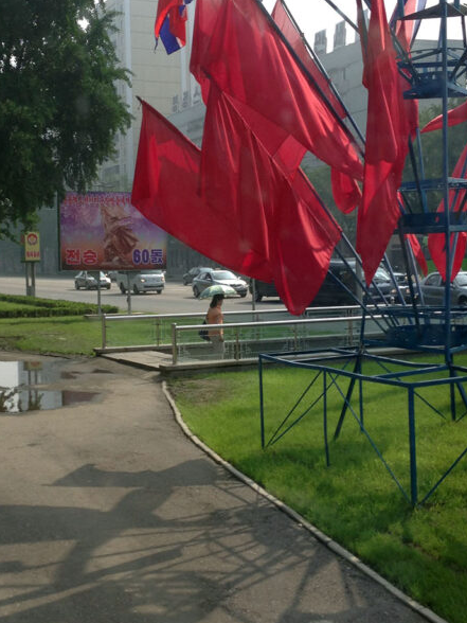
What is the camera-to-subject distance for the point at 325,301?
3182cm

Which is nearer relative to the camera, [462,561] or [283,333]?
[462,561]

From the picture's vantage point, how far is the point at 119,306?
3679 cm

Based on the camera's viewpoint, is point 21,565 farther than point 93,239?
No

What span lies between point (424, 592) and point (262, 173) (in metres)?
4.35

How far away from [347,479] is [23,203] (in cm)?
1993

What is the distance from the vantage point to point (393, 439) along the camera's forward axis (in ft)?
33.8

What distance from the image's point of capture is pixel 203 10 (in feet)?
29.1

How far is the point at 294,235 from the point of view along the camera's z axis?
8563 millimetres

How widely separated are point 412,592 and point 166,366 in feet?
35.7

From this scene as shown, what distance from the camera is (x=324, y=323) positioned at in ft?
58.2

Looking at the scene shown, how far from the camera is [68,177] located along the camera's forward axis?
1090 inches

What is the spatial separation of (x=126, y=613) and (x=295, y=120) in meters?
4.66

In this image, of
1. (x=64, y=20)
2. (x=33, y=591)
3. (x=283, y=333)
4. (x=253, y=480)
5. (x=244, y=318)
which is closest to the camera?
(x=33, y=591)

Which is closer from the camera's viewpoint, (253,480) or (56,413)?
(253,480)

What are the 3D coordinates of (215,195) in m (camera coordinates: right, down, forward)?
(-0.18, -1.15, 8.55)

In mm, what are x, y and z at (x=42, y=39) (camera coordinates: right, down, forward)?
(-5705, -8131, 25432)

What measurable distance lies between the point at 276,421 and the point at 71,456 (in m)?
2.79

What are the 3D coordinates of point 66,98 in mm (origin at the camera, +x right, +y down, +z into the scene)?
(-5142, -6558, 26189)

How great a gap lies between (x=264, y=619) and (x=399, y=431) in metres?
5.37

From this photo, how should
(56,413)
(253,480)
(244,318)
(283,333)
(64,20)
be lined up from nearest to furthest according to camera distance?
1. (253,480)
2. (56,413)
3. (283,333)
4. (244,318)
5. (64,20)

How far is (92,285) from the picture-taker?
60.4 m

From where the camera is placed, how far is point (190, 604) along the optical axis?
5.83 m
